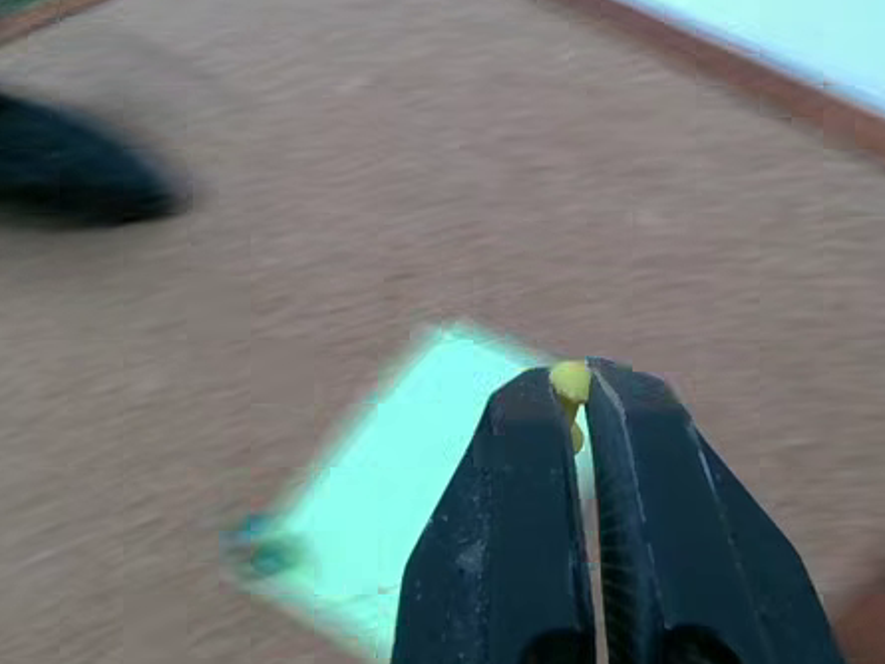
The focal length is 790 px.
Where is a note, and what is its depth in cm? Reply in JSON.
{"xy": [388, 499], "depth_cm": 16.3}
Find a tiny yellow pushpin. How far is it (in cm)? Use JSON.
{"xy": [571, 380], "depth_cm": 9.6}
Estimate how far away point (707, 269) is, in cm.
19.6
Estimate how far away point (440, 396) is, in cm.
17.9
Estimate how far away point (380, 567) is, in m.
0.153
